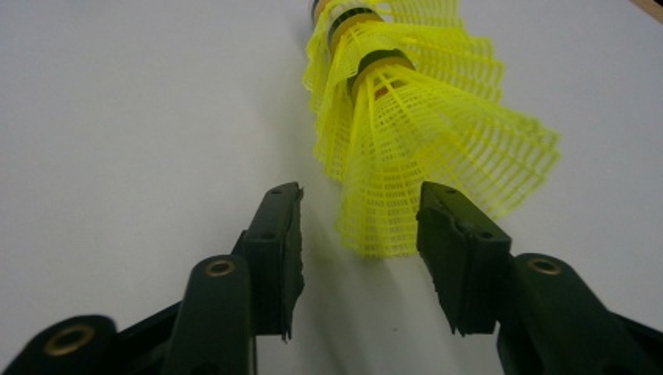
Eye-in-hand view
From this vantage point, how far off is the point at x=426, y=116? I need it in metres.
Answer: Around 0.109 metres
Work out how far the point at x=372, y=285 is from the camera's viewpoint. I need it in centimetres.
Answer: Around 11.7 centimetres
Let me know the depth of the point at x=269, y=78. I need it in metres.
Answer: Around 0.158 metres
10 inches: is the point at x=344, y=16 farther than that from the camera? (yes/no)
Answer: No
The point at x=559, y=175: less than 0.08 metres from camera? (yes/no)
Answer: No
